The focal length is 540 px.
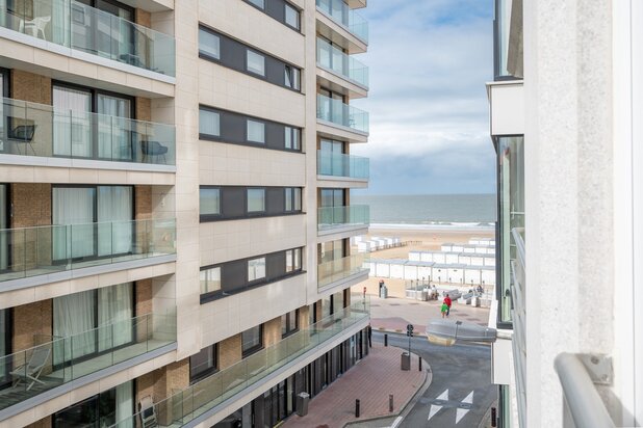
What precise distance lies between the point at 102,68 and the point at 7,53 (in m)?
2.41

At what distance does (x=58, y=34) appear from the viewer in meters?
11.8

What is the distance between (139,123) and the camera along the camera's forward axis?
1373cm

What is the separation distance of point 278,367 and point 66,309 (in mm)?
9463

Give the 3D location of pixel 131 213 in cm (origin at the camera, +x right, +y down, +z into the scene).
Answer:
(-525, -1, 1495)

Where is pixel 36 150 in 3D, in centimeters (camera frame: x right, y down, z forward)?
(-592, -133, 1123)

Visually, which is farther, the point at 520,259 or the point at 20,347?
the point at 20,347

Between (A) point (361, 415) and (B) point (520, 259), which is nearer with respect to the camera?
(B) point (520, 259)

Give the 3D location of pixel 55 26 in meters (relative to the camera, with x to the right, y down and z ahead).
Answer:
(-5.73, -4.05, 11.65)

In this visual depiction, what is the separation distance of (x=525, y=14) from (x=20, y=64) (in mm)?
11825

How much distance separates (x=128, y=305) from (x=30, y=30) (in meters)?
7.38

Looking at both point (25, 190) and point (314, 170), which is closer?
point (25, 190)

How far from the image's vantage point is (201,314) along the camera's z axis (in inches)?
663

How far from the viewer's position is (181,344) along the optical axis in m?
15.7

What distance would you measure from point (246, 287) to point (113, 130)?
824 cm

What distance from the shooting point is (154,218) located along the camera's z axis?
15.2 metres

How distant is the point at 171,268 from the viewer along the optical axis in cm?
1523

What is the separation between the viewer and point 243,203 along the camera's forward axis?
19359 millimetres

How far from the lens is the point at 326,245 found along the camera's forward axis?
2741 centimetres

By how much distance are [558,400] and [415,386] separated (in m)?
25.9

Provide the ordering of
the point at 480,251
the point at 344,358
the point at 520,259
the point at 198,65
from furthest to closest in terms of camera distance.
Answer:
the point at 480,251
the point at 344,358
the point at 198,65
the point at 520,259

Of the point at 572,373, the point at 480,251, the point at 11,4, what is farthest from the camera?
the point at 480,251

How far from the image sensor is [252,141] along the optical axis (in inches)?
778
